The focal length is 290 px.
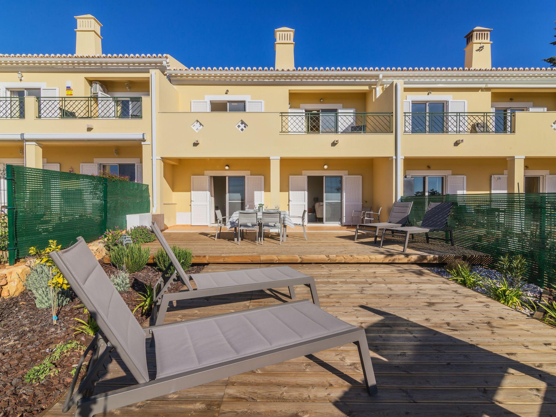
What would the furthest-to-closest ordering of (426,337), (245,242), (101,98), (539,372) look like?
(101,98) > (245,242) > (426,337) > (539,372)

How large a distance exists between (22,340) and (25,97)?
407 inches

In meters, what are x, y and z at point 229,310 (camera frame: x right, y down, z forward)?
(-0.53, 1.12, 3.19)

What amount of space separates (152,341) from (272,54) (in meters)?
13.0

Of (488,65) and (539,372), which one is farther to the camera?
(488,65)

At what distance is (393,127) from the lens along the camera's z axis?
31.9 feet

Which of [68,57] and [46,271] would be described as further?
[68,57]

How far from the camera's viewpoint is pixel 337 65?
36.1 ft

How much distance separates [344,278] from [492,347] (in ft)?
7.35

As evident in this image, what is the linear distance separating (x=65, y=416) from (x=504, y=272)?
5.65 meters

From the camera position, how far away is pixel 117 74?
10.4m

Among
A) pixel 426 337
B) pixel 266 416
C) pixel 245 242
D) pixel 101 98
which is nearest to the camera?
pixel 266 416

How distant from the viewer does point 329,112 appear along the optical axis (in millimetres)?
10992

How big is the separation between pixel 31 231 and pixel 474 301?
6172 mm

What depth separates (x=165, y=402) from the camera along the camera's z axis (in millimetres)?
1726

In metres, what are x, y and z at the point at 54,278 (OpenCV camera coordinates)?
(-2.33, 0.73, 3.02)

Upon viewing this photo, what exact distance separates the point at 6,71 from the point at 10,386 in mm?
13531

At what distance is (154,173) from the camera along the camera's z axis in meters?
9.50

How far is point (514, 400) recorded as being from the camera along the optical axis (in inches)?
68.1

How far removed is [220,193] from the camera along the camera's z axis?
11.5 metres

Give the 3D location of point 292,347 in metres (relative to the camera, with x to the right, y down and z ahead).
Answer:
(0.08, 0.78, 1.63)

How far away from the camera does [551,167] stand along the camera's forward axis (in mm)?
11367
